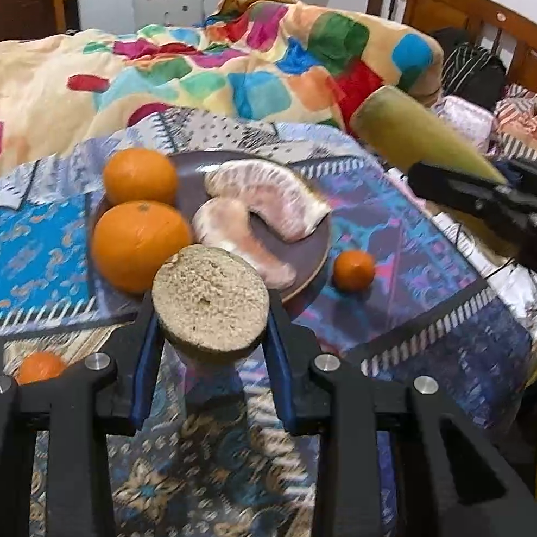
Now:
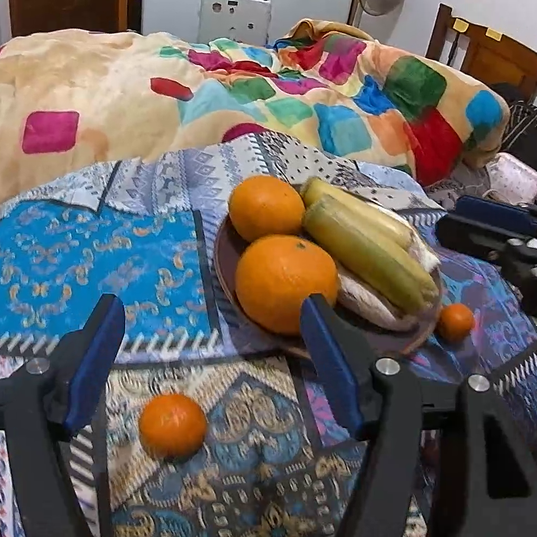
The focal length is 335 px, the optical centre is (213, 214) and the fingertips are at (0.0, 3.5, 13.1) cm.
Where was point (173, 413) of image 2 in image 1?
[39, 367]
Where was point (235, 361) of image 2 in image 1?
[108, 324]
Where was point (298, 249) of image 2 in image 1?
[140, 211]
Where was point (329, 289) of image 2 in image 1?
[177, 245]
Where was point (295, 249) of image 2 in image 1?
[137, 212]
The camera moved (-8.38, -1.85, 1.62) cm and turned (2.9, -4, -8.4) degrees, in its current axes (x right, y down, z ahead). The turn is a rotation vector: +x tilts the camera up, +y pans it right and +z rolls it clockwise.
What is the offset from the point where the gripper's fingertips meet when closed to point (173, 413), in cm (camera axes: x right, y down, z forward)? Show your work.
Same point in image 1: (39, 367)
Lens distortion: too large to triangulate
Estimated depth ≈ 14.9 cm
Right of the camera ≈ -2.1 cm
Down from the camera ≈ 10.2 cm
From the fingertips = (right, down, depth) − fingertips = (-2.1, 10.2, 14.9) − (0.0, 3.5, 13.1) = (-2.1, 6.7, 1.8) cm
If I closed now, would that point be between the fingertips? no
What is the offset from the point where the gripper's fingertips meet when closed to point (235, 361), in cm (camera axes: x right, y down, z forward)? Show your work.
Same point in image 1: (108, 324)
Lens distortion: too large to triangulate
Estimated depth ≈ 20.2 cm
Right of the camera ≈ 1.4 cm
Down from the camera ≈ 9.6 cm
From the fingertips = (right, down, depth) − fingertips = (1.4, 9.6, 20.2) − (0.0, 3.5, 13.1) = (1.4, 6.1, 7.1) cm
If I closed now, would that point be between the fingertips? no
